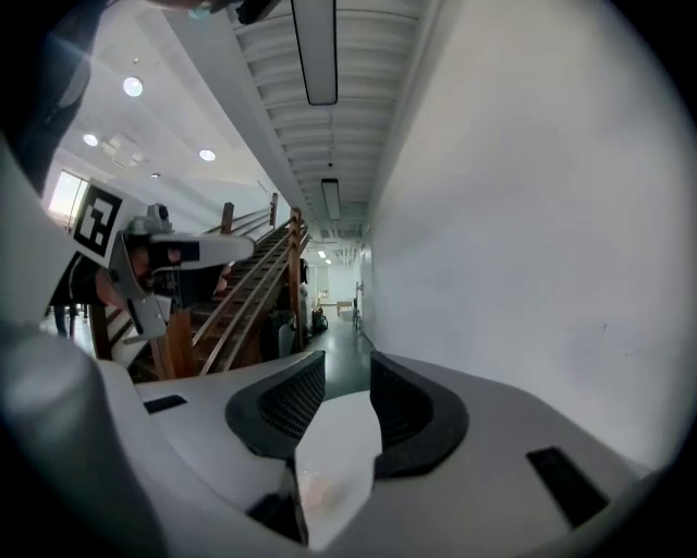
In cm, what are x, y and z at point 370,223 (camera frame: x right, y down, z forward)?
(41.3, -88.5, 285.9)

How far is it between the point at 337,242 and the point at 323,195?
2041 mm

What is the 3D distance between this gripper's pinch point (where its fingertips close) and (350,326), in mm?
4127

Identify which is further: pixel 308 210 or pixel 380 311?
pixel 308 210

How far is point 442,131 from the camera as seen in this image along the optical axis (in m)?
0.53

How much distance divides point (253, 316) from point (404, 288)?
151.0cm

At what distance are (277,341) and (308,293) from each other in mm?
1692

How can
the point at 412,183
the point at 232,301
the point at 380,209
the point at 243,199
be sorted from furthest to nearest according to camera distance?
the point at 243,199 > the point at 380,209 > the point at 232,301 > the point at 412,183

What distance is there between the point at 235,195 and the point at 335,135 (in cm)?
284.2

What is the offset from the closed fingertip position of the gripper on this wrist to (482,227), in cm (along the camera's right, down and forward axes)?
(43.5, -19.9, 31.9)

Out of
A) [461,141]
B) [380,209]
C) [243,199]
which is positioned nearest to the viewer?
[461,141]

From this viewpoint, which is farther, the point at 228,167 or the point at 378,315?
the point at 228,167

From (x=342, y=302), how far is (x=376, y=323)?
1976 mm

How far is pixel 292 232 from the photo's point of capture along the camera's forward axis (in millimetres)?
2720

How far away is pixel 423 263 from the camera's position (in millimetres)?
900

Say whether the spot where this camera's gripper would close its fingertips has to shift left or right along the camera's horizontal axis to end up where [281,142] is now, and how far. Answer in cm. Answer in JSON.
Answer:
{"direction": "left", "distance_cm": 73.4}

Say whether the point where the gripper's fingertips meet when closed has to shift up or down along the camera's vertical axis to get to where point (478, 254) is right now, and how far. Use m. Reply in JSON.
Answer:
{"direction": "up", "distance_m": 0.115}

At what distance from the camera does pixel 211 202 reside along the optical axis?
7.832 feet

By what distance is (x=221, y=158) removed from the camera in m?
2.29

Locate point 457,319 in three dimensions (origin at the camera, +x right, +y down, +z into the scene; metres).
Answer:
(0.436, 0.184, 0.570)

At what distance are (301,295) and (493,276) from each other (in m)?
2.82

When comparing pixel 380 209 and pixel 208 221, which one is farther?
pixel 208 221

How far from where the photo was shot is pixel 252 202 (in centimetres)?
371.3

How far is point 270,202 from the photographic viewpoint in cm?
465.5

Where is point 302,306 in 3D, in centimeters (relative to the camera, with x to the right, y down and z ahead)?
(-84.2, 61.7, 296.2)

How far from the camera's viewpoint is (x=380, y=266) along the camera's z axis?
2.08 metres

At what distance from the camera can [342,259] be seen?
4340 millimetres
